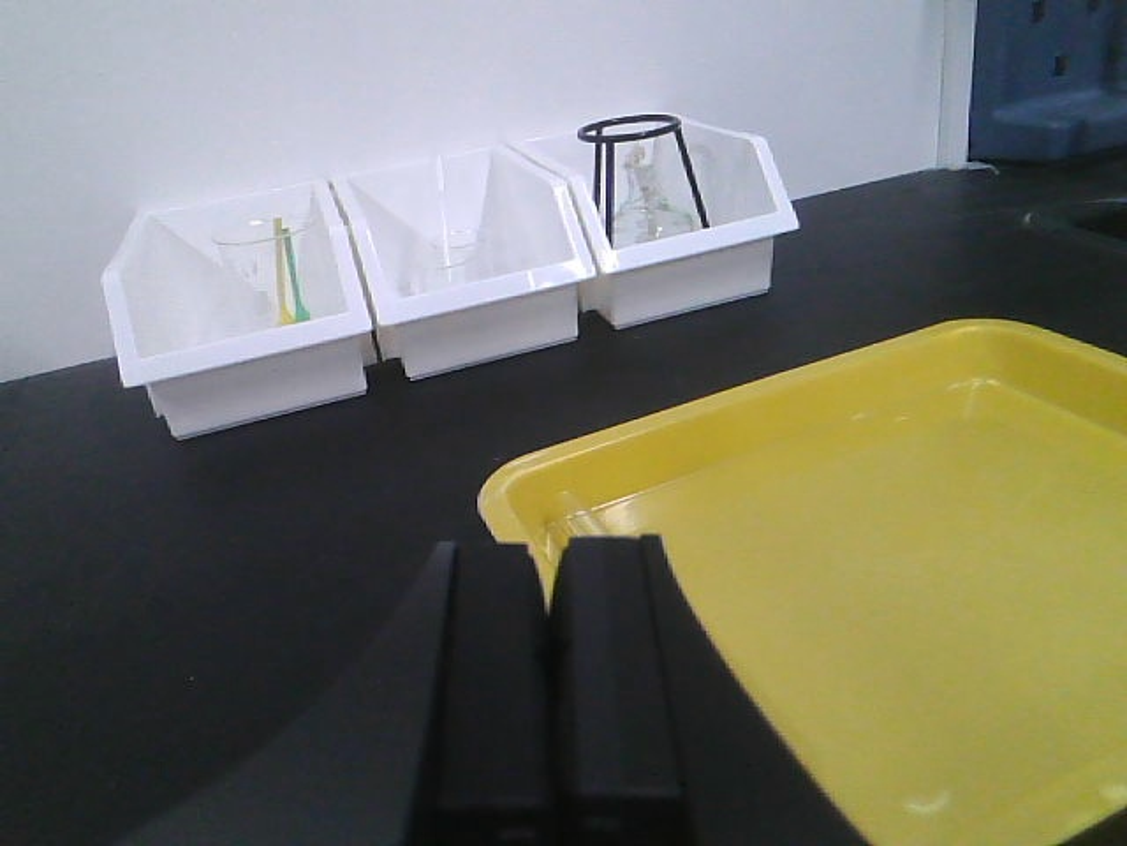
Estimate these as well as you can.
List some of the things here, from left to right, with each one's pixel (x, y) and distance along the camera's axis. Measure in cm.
1. white plastic bin: [210, 351]; 55.2 cm
2. white plastic bin: [476, 256]; 78.4 cm
3. black metal ring stand: [594, 133]; 71.7 cm
4. clear glass flask: [647, 214]; 71.2 cm
5. white plastic bin: [747, 203]; 67.7 cm
6. yellow plastic tray: [909, 552]; 38.4 cm

